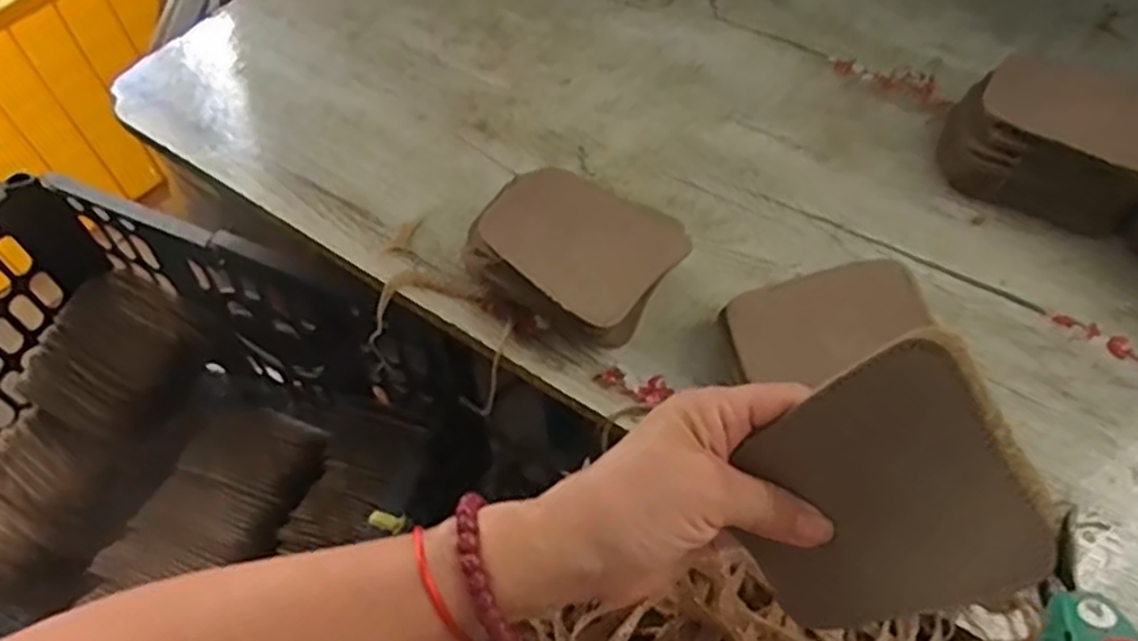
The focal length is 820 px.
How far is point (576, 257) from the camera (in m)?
0.494
